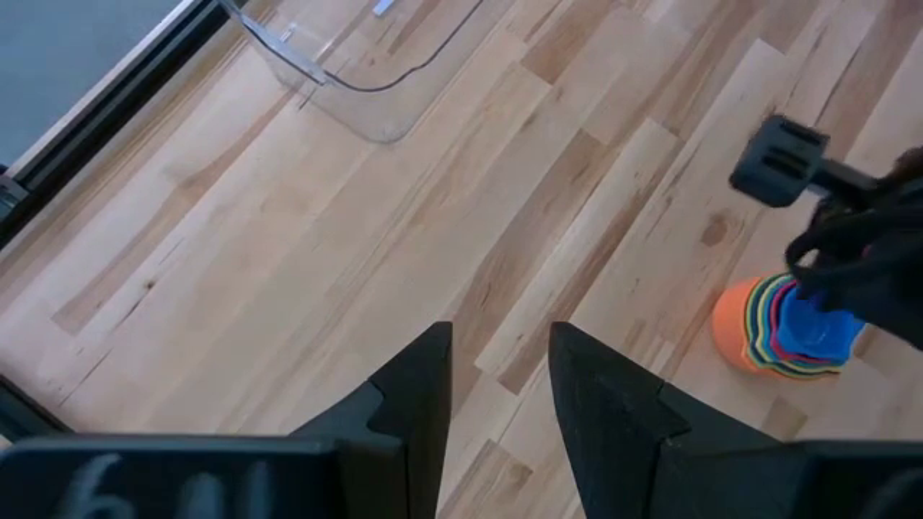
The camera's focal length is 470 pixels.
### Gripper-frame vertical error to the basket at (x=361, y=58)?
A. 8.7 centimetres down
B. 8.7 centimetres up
B

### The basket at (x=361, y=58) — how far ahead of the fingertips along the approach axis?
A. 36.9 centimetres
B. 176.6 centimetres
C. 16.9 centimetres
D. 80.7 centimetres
A

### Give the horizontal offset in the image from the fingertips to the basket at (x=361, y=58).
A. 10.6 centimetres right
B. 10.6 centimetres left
B

